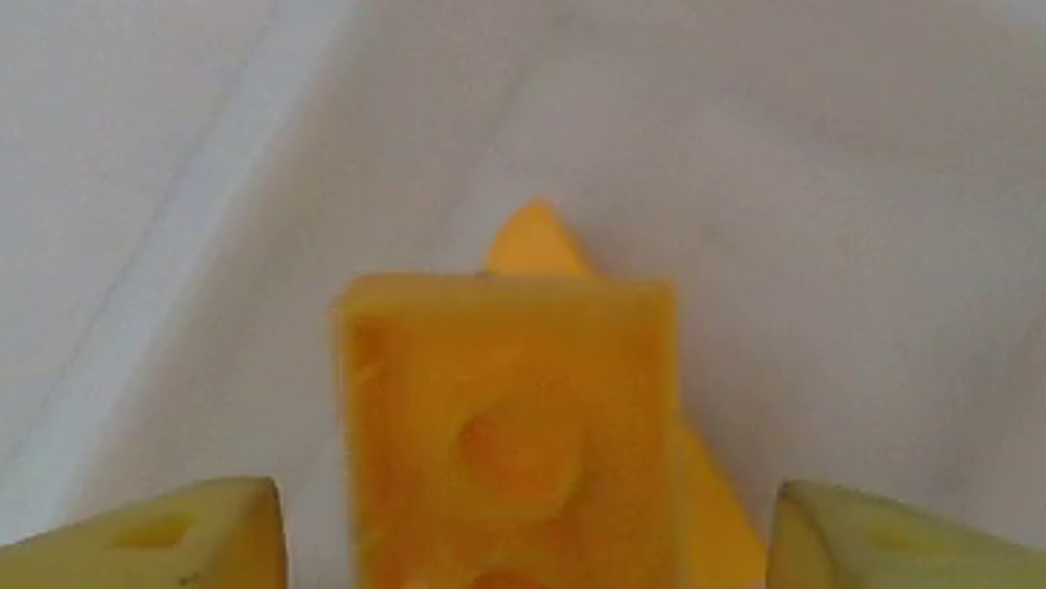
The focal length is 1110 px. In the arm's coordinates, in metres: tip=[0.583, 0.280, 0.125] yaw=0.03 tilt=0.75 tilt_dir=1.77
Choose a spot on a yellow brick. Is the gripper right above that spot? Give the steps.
Yellow brick: at (511, 562)
Where the gripper would land: (544, 526)
Gap right in the picture ≈ -0.003 m
Gap up in the picture ≈ -0.003 m
Picture right, in the arm's axes = (cos(yaw), sin(yaw)) = (cos(0.03), sin(0.03)) = (1.000, 0.030)
Picture up, in the arm's axes = (-sin(yaw), cos(yaw)) = (-0.030, 1.000)
Move = gap right · picture right + gap up · picture up = -0.003 · (1.000, 0.030) + (-0.003) · (-0.030, 1.000) = (-0.003, -0.003) m
New position = tip + move = (0.583, 0.280) + (-0.003, -0.003) = (0.580, 0.277) m
Distance to move = √((-0.003)² + (-0.003)²) = 0.004 m
Lined up (within 0.02 m)? 0.004 < 0.02, so yes
